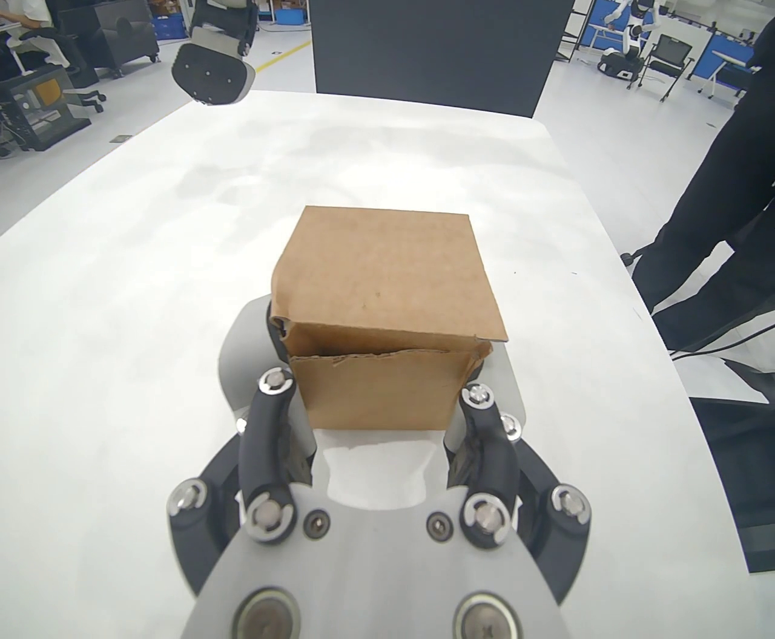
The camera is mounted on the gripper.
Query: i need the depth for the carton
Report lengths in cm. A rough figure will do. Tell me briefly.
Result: Close to 11 centimeters.
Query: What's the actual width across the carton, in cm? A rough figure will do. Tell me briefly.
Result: I'd estimate 8 centimeters.
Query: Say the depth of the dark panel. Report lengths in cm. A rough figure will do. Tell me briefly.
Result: Roughly 83 centimeters from the viewpoint.
